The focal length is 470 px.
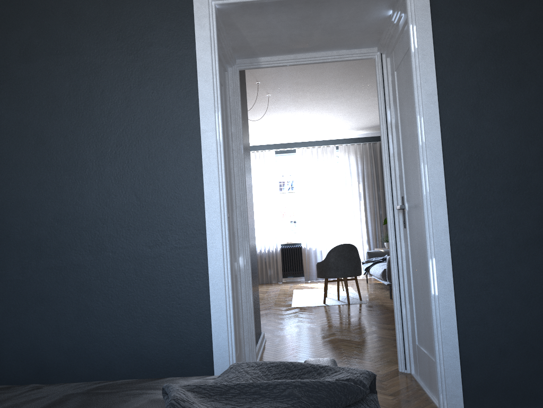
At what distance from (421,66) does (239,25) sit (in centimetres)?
112

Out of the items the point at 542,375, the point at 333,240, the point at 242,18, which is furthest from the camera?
the point at 333,240

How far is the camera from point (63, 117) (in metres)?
2.43

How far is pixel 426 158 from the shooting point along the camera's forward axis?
229 cm

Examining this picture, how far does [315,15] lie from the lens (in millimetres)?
2732

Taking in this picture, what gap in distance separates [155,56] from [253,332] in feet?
6.23

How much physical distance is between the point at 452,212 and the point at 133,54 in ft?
5.88

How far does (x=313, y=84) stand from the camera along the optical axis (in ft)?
21.1

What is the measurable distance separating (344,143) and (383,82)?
22.4 ft

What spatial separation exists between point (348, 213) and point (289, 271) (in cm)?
171

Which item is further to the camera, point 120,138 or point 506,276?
point 120,138

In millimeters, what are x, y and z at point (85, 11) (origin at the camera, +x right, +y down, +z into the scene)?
(-973, -1040, 2455)

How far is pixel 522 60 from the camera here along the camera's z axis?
2.30m

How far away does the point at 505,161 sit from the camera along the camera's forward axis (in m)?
2.28

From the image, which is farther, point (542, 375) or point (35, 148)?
point (35, 148)

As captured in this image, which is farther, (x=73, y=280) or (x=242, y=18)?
(x=242, y=18)

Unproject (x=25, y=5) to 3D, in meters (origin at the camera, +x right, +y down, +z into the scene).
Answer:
(-1.30, -1.09, 2.48)

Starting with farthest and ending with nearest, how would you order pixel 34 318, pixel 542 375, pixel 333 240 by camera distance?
pixel 333 240 > pixel 34 318 > pixel 542 375

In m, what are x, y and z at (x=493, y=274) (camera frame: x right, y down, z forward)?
(1.07, 0.30, 2.26)

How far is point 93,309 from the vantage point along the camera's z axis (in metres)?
2.37

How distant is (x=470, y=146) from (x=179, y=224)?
1.49 metres

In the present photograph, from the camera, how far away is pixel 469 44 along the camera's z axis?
2321 mm

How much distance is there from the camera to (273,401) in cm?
88
